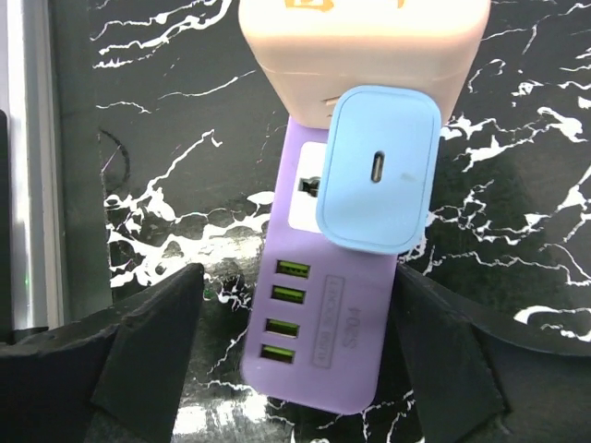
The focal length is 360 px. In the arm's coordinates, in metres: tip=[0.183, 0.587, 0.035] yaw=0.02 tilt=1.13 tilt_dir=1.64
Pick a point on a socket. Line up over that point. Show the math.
Socket: at (319, 346)
Where the gripper would land: (294, 272)
Gap right in the image ≈ 0.011 m
Gap up in the image ≈ -0.028 m
Image right, in the arm's axes = (cos(yaw), sin(yaw)) = (cos(0.02), sin(0.02)) = (1.000, 0.020)
Image up, in the arm's axes = (-sin(yaw), cos(yaw)) = (-0.020, 1.000)
Move = gap right × image right + gap up × image up = 0.011 × (1.000, 0.020) + (-0.028) × (-0.020, 1.000) = (0.012, -0.028) m
New position = tip + move = (0.183, 0.587) + (0.012, -0.028) = (0.195, 0.559) m
Distance to move = √(0.012² + (-0.028)²) = 0.030 m
Lined up before the move (within 0.02 m)? 0.030 ≥ 0.02, so no
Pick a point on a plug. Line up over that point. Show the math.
Plug: at (377, 171)
Where the gripper would land: (294, 272)
Gap right in the image ≈ 0.029 m
Gap up in the image ≈ 0.018 m
Image right, in the arm's axes = (cos(yaw), sin(yaw)) = (cos(0.02), sin(0.02)) = (1.000, 0.020)
Image up, in the arm's axes = (-sin(yaw), cos(yaw)) = (-0.020, 1.000)
Move = gap right × image right + gap up × image up = 0.029 × (1.000, 0.020) + 0.018 × (-0.020, 1.000) = (0.029, 0.019) m
New position = tip + move = (0.183, 0.587) + (0.029, 0.019) = (0.212, 0.606) m
Distance to move = √(0.029² + 0.019²) = 0.035 m
Lined up before the move (within 0.02 m)? 0.035 ≥ 0.02, so no
